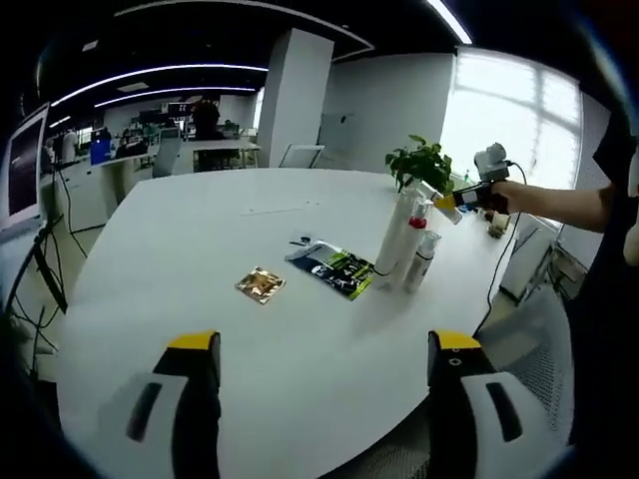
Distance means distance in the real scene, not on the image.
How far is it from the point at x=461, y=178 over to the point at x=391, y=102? Approx. 1.48 m.
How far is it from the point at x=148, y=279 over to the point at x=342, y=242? Approx. 0.44 m.
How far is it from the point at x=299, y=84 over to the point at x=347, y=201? Approx. 2.55 m.
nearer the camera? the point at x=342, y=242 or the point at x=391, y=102 The point at x=342, y=242.
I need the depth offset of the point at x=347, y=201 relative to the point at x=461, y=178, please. Approx. -1.20 m.
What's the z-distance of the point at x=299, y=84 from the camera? Approx. 2.34 m.
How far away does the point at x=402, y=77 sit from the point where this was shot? Approx. 2.19 m.
